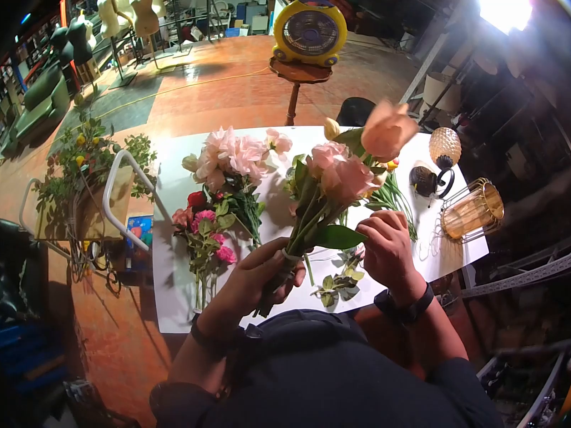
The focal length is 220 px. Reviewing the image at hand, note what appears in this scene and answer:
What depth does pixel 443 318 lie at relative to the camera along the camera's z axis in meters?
0.256

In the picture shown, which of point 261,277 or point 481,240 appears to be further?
point 481,240

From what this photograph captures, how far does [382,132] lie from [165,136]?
2065 mm

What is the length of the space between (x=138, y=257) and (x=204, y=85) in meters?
1.864

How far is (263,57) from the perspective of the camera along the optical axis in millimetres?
2167

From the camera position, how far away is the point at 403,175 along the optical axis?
2.690 ft

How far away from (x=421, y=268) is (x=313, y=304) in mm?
419

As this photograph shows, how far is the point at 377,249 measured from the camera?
0.266 m

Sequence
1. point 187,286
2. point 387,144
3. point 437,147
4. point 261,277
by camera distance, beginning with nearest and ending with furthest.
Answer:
point 387,144 → point 261,277 → point 187,286 → point 437,147

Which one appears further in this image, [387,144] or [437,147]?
[437,147]

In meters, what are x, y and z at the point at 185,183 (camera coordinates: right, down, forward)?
(-0.347, -0.104, 0.703)

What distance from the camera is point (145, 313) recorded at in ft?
3.614

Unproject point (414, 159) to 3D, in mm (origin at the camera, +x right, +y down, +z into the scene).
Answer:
(591, -251, 863)

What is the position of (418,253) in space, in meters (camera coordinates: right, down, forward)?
(0.481, 0.147, 0.684)

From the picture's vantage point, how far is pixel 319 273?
632 millimetres

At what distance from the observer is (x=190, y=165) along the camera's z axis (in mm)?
588

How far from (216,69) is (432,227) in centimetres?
256.5

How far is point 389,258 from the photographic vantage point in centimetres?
26.7

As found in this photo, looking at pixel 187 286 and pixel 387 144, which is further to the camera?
pixel 187 286

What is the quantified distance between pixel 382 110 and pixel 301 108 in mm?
1960

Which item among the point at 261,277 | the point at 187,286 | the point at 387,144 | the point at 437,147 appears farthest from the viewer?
the point at 437,147

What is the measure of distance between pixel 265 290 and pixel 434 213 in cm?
80.7

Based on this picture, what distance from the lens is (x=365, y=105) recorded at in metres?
1.622
